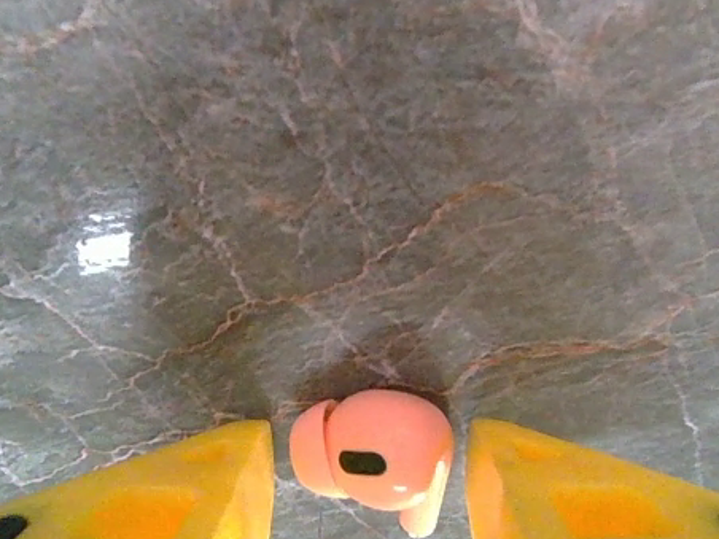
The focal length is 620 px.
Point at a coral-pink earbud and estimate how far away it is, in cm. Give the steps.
Pixel: (374, 449)
Edges: (301, 415), (446, 480)
Size in the image = √((446 - 301)² + (480 - 415)²) = 159 px
True size ≈ 2.2 cm
Depth = focal length · true size / size in the image = 620 · 2.2 / 159 = 8.6 cm
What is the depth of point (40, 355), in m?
0.08
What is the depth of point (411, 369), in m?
0.09
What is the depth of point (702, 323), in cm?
8.2
